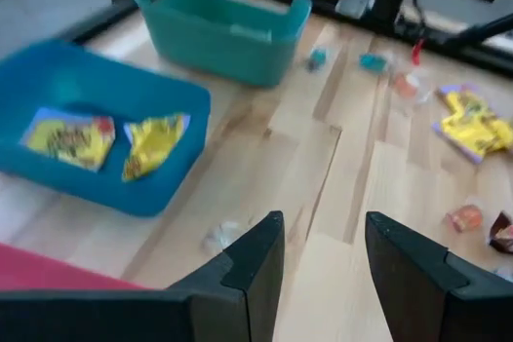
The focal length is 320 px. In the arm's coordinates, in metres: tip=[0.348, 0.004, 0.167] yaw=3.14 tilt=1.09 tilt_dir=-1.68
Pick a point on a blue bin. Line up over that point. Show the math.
Blue bin: pixel (57, 77)
Spot straight below the gripper: below the picture
Offset right in the picture ≈ -0.239 m
Offset up in the picture ≈ 0.230 m
Picture right, in the arm's axes = (cos(yaw), sin(yaw)) = (cos(3.14), sin(3.14)) = (-1.000, 0.002)
Picture up, in the arm's axes = (-sin(yaw), cos(yaw)) = (-0.002, -1.000)
Move = offset right · picture right + offset up · picture up = -0.239 · (-1.000, 0.002) + 0.230 · (-0.002, -1.000) = (0.239, -0.230) m
New position = tip + move = (0.348, 0.004) + (0.239, -0.230) = (0.587, -0.226) m
Length of the move = √(0.239² + (-0.230)²) = 0.332 m
Already lined up (within 0.02 m)? 0.332 ≥ 0.02, so no
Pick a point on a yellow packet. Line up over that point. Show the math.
Yellow packet: pixel (154, 135)
Spot straight below the gripper: below the picture
Offset right in the picture ≈ -0.127 m
Offset up in the picture ≈ 0.176 m
Picture right, in the arm's axes = (cos(yaw), sin(yaw)) = (cos(3.14), sin(3.14)) = (-1.000, 0.002)
Picture up, in the arm's axes = (-sin(yaw), cos(yaw)) = (-0.002, -1.000)
Move = offset right · picture right + offset up · picture up = -0.127 · (-1.000, 0.002) + 0.176 · (-0.002, -1.000) = (0.127, -0.176) m
New position = tip + move = (0.348, 0.004) + (0.127, -0.176) = (0.475, -0.172) m
Length of the move = √(0.127² + (-0.176)²) = 0.217 m
Already lined up (within 0.02 m)? 0.217 ≥ 0.02, so no
